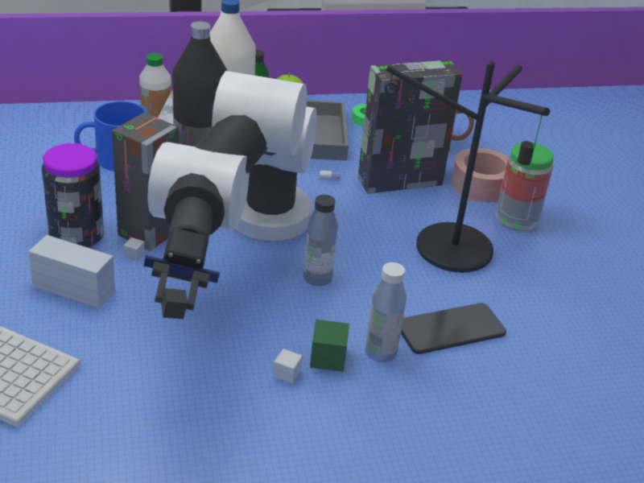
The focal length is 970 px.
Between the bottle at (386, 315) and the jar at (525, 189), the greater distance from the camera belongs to the jar.
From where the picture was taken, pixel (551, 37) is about 2.15 m away.
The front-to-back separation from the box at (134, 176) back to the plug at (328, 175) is 0.27 m.
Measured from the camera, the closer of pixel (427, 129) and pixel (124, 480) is pixel (124, 480).
